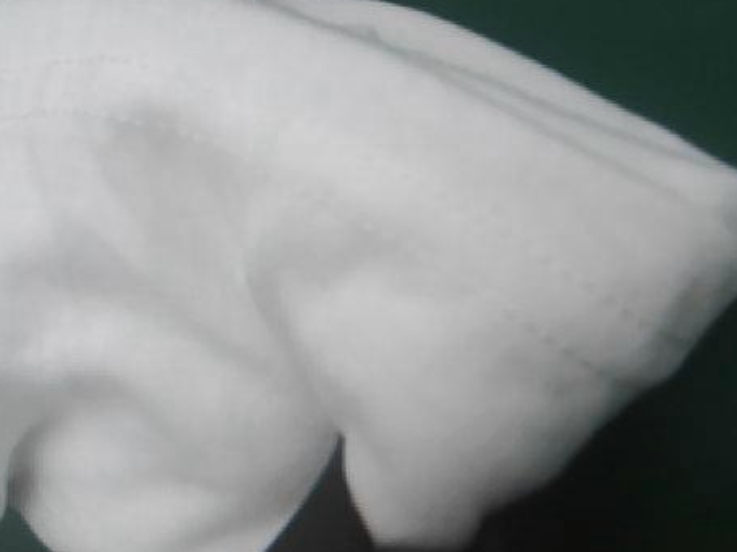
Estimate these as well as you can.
I need the depth offset of the surface at column 132, row 394 relative to the surface at column 700, row 400, please. I need it in mm. Format: JSON
Answer: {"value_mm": 27}
Tell me the distance from the camera to the surface at column 506, row 376. I need it in mm. Format: JSON
Answer: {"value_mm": 87}
Are the camera and the surface at column 700, row 186 more than 40 mm apart? Format: JSON
Answer: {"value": true}
What depth would a depth sensor at the camera report for the surface at column 12, row 271 (mm)? Format: JSON
Answer: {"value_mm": 132}
From where the camera is, is the surface at column 536, row 31 the more distant one compared to the surface at column 485, row 468? Format: JSON
Answer: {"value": true}
Determine the distance from the surface at column 12, row 271 to the surface at column 700, row 400. I need it in mm. Format: JSON
Answer: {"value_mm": 105}
